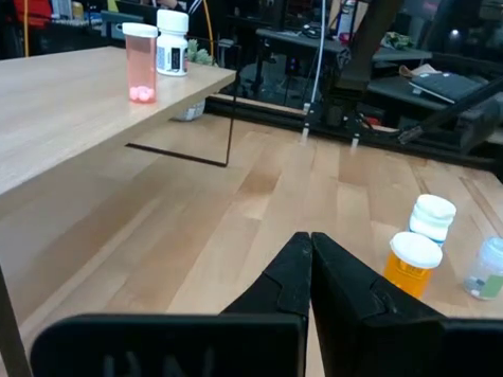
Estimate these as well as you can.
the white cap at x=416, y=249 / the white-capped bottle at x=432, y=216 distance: 4 centimetres
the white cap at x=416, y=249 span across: 4 centimetres
